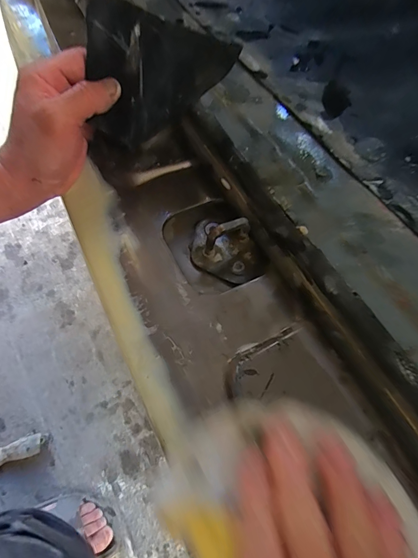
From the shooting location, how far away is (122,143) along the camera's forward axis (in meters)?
0.31

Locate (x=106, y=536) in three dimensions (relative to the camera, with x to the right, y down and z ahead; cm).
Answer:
(-16.7, 41.7, 56.0)

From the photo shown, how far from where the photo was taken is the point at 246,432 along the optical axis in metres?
0.20

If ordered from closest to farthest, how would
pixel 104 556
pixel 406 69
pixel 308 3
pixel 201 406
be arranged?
pixel 201 406
pixel 406 69
pixel 308 3
pixel 104 556

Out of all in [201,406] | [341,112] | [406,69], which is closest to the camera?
[201,406]

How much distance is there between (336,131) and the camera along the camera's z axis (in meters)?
0.29

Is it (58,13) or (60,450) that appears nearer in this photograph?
(58,13)

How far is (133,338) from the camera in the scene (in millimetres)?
244

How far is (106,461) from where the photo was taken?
627mm

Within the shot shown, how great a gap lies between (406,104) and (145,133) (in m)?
0.24

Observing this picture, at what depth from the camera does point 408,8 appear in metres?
0.45

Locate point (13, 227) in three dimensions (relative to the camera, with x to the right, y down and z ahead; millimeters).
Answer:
(-491, -130, 859)

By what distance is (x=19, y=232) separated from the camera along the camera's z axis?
857mm

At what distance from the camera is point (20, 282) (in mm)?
789

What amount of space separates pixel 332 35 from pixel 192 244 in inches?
11.38

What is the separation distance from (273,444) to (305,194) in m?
0.17

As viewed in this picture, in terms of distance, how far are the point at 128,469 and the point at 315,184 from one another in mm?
597

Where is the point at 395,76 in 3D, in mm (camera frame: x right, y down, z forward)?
(184, -200, 356)

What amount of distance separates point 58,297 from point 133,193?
1.846ft

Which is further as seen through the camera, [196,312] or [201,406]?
[196,312]

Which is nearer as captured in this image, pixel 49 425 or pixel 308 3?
pixel 308 3

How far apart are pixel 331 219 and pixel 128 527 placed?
2.000 feet

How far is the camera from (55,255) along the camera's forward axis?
839 millimetres
